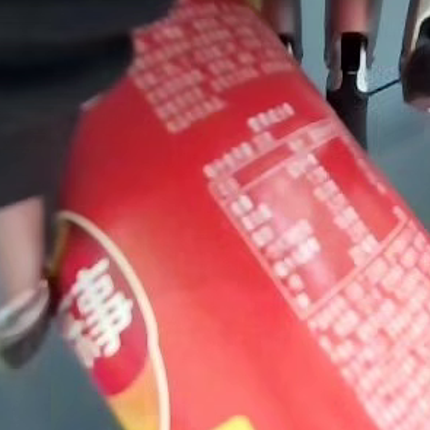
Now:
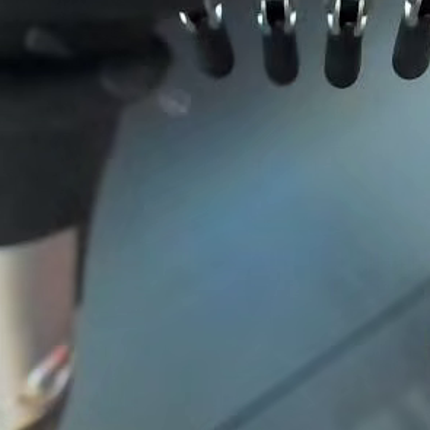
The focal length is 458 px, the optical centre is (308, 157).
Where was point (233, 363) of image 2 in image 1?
hidden
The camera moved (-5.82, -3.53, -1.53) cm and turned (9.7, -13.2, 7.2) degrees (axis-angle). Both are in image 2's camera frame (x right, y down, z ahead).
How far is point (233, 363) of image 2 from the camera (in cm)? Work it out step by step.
Match in image 1: hidden, so can't triangulate
Depth ≈ 32.2 cm
